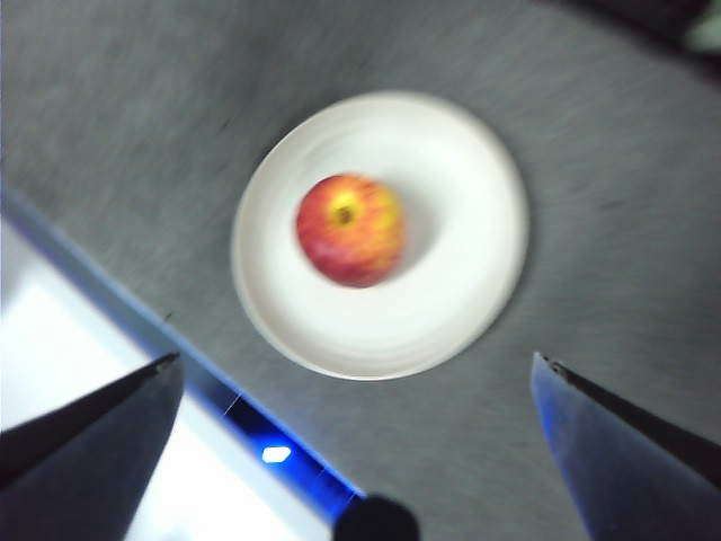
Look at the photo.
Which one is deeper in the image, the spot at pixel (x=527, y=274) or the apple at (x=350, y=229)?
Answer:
spot at pixel (x=527, y=274)
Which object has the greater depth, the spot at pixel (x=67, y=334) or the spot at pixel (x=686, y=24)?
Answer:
spot at pixel (x=67, y=334)
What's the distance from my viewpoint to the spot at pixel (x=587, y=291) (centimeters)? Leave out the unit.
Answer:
34.0
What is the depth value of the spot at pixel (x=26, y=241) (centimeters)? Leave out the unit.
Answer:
43.0
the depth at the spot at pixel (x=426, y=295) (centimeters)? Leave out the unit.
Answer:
35.3
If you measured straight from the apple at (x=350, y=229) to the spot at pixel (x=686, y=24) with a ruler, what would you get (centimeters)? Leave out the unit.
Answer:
26.3
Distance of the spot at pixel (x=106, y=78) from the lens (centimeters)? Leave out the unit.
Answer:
44.8
